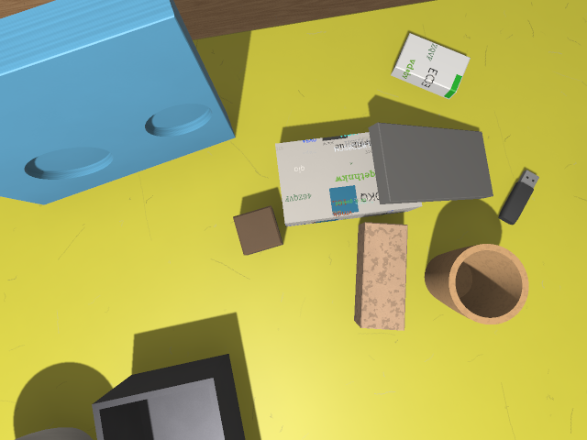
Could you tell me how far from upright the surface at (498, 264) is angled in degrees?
5 deg

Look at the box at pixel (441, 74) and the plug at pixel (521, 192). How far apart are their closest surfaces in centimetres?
8.7 cm

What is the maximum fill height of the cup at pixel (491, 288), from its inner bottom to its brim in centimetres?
5.6 cm

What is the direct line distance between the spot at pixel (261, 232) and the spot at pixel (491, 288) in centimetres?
17.7 cm

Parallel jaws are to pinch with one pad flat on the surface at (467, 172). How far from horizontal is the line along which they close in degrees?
61 deg

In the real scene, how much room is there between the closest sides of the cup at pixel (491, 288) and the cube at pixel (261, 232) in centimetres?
11.6 cm

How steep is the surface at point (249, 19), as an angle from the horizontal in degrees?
90 deg

